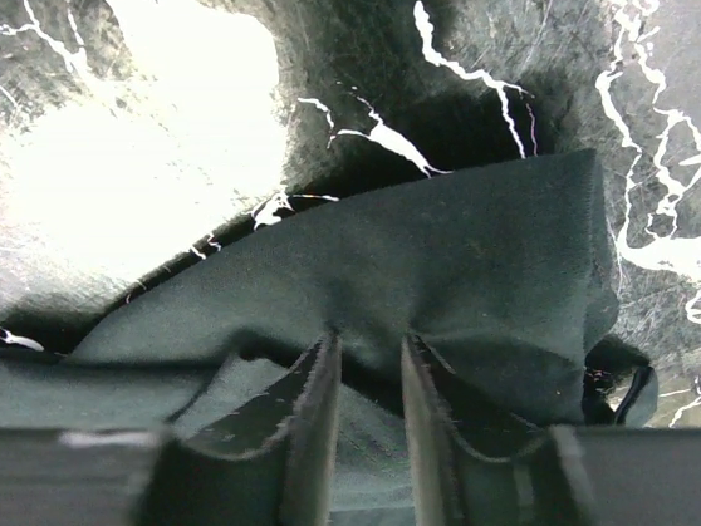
Input: How far do you reckon the shirt at (472, 265) is from the surface at (287, 438)? (Unit: inches)
Output: Just about 2.6 inches.
Input: How far do you reckon the surface at (607, 300) is from the surface at (525, 247)? (Unit: inches)
Output: Just about 1.8 inches.
Input: How far do you reckon the surface at (432, 286) is from the surface at (484, 102)? (Unit: inches)
Output: Just about 1.8 inches.
Input: How far do you reckon the surface at (127, 111) is from the surface at (196, 186)? (Unit: inches)
Output: Just about 0.9 inches.
Input: Checking: how far is the surface at (525, 247) from my camera right now? (Unit: inches)
Output: I'd say 4.4 inches.
Input: Where along the depth axis is the shirt at (472, 265), counting from the camera? (Unit: inches)
Output: Its depth is about 4.7 inches.
